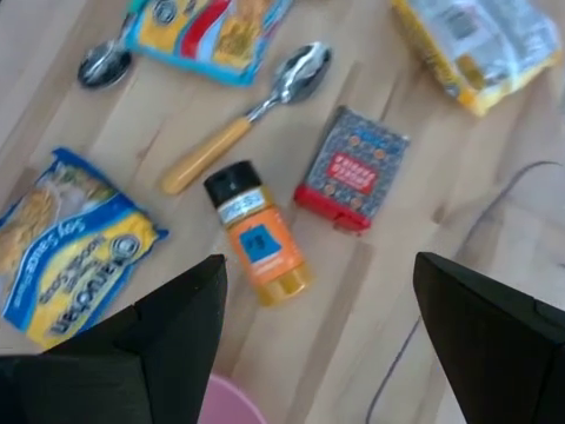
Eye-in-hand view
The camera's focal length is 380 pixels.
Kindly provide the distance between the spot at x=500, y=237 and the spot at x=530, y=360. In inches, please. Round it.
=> About 12 inches.
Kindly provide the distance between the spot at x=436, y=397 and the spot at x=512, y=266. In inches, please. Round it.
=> About 5 inches.
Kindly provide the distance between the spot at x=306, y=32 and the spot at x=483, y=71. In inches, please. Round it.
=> About 6 inches.
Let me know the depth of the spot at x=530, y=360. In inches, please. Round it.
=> Somewhere near 3 inches.
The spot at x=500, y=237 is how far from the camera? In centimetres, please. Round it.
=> Depth: 34 centimetres.
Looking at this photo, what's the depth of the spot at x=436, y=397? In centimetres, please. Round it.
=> Approximately 32 centimetres.
